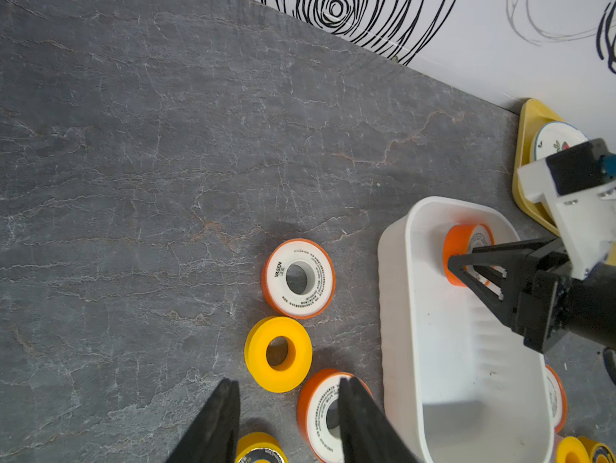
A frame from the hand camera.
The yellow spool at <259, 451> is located 7 inches from the end effector's fingertips.
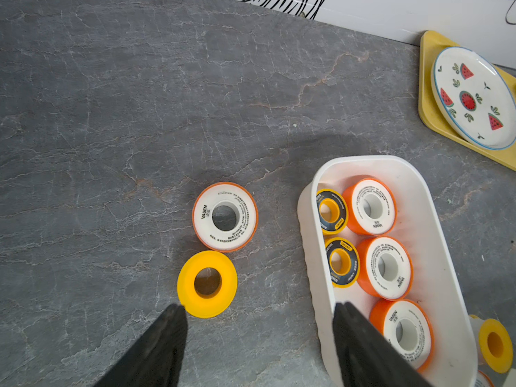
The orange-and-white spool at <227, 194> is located 7 inches from the end effector's fingertips.
